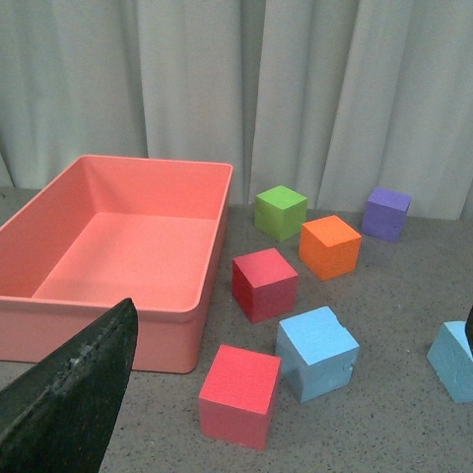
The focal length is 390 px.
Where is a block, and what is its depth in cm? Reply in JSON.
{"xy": [239, 388], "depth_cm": 33.1}
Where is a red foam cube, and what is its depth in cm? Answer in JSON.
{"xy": [264, 278], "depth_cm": 45.3}
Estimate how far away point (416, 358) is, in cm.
44.2
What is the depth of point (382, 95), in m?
0.597
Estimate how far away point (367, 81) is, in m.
0.585
